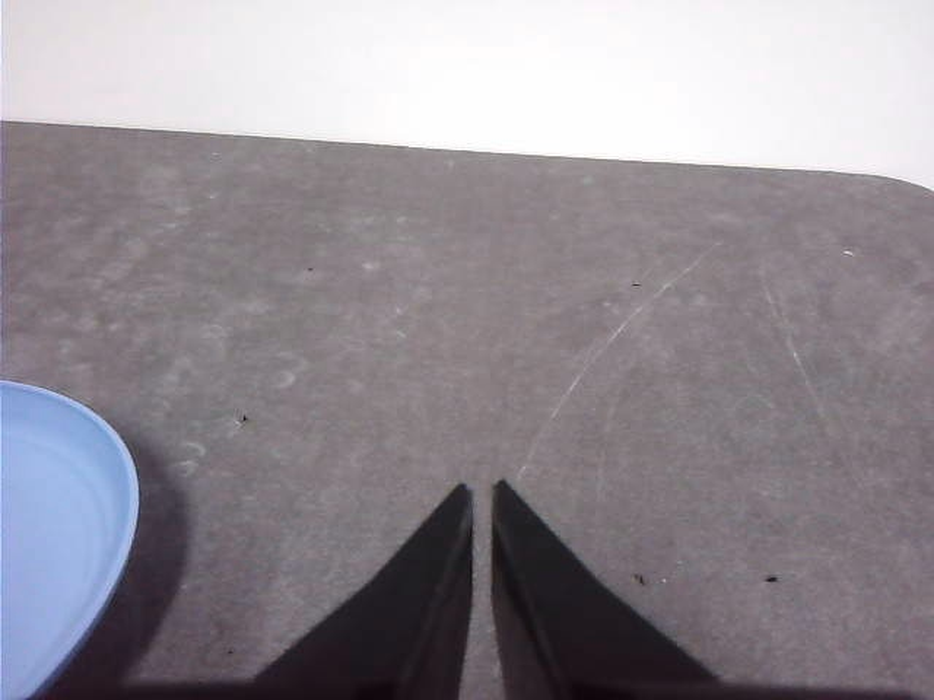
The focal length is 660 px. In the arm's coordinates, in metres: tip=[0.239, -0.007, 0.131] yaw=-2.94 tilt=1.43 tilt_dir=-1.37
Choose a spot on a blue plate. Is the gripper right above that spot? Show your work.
Blue plate: pixel (69, 474)
Spot straight below the gripper: below the image
Gap right in the image: about -0.164 m
Gap up in the image: about 0.113 m
Image right, in the arm's axes = (cos(yaw), sin(yaw)) = (cos(-2.94), sin(-2.94)) = (-0.980, -0.200)
Image up, in the arm's axes = (-sin(yaw), cos(yaw)) = (0.200, -0.980)
Move = gap right * image right + gap up * image up = -0.164 * (-0.980, -0.200) + 0.113 * (0.200, -0.980) = (0.183, -0.078) m
Goal = tip + move = (0.239, -0.007) + (0.183, -0.078) = (0.422, -0.085) m
Distance to move = sqrt(0.183^2 + (-0.078)^2) = 0.199 m
Lined up (within 0.02 m)? 0.199 >= 0.02, so no
